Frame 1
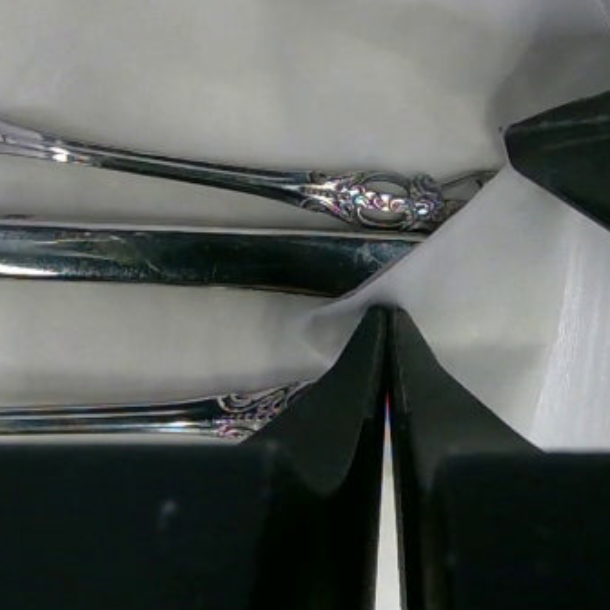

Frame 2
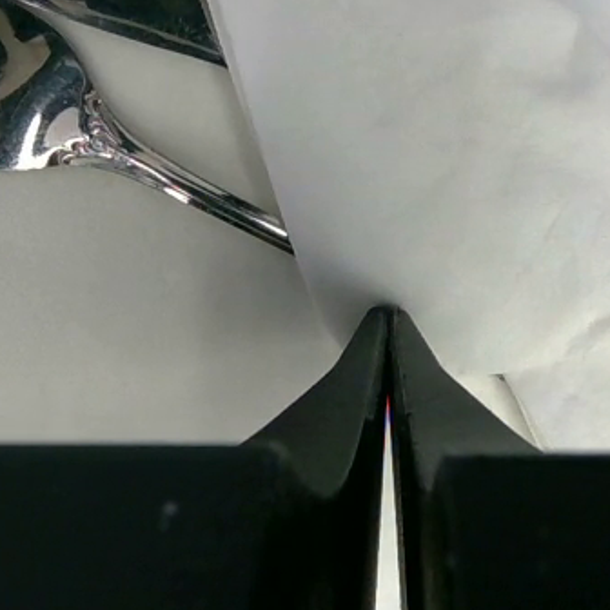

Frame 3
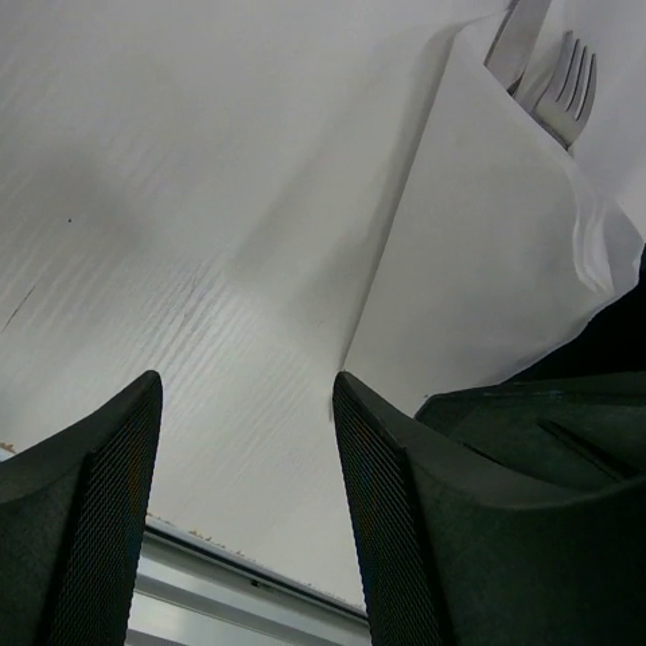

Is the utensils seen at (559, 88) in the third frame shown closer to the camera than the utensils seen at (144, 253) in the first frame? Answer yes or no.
No.
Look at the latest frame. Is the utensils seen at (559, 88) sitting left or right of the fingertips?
Right.
